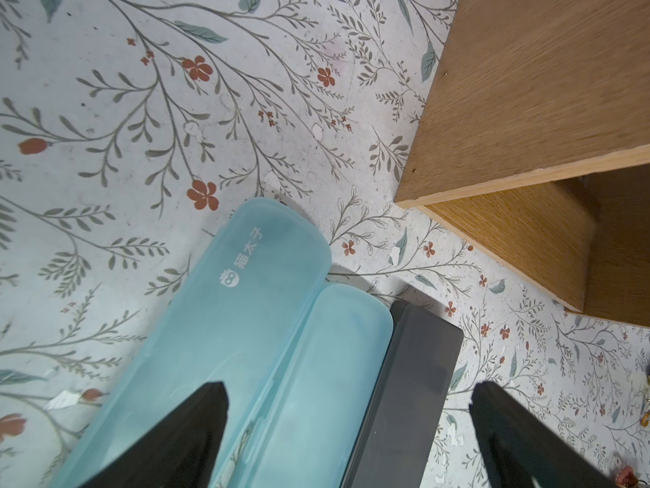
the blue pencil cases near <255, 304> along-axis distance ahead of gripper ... 84 mm.
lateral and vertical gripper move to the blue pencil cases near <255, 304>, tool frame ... 68 mm left / 30 mm down.
